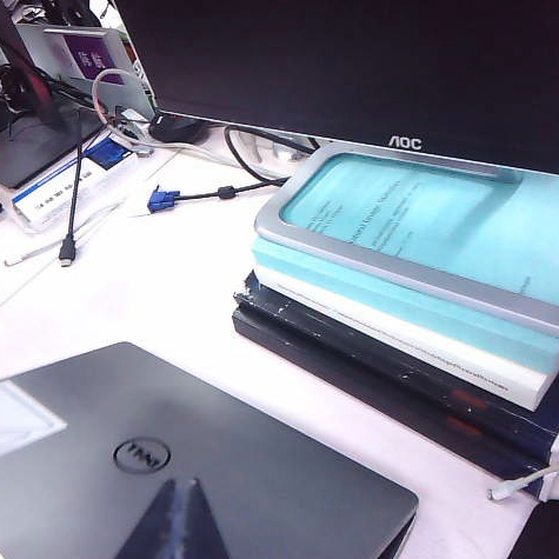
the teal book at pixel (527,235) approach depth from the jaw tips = 29.0 centimeters
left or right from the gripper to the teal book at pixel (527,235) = Right
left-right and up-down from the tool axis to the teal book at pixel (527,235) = Right by 21.2 centimeters, down by 9.3 centimeters
